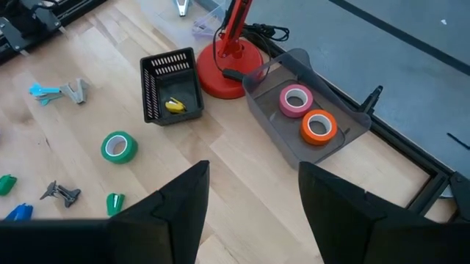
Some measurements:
Input: Please work out how wide the red tape roll seen at [297, 91] is. Answer in cm. No need to be exact.
Output: About 6 cm.
Input: Measure how far the red tape roll seen at [297, 91] and the black basket seen at [169, 72] are from each other. Answer in cm. No need to be exact.
Output: About 28 cm.
